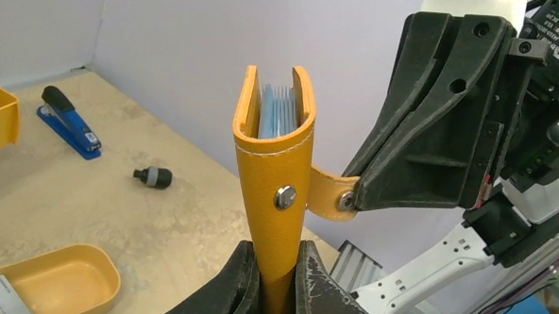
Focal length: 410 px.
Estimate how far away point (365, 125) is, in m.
0.779
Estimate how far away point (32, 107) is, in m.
0.768
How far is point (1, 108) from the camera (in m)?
0.507
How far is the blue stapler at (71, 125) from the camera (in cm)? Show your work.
Physical span: about 14.6 cm
Endpoints: (42, 96), (100, 154)
Span in the image = sqrt((100 - 42)^2 + (154 - 96)^2) = 82 px
Distance = focal length * physical span / span in the image = 410 * 14.6 / 82 = 73.0 cm
